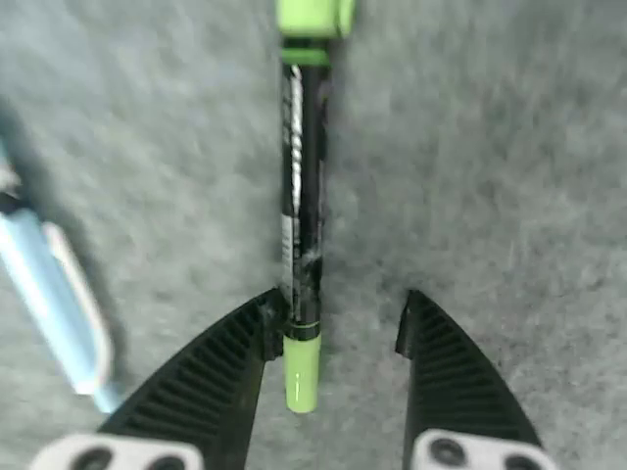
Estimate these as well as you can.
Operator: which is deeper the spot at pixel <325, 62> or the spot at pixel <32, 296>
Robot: spot at pixel <32, 296>
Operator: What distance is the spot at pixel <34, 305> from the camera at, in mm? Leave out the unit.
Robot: 122
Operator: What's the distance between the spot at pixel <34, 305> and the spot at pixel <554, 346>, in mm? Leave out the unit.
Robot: 148
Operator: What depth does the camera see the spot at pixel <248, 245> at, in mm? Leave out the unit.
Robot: 121
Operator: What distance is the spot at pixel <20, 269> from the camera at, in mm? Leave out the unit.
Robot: 117
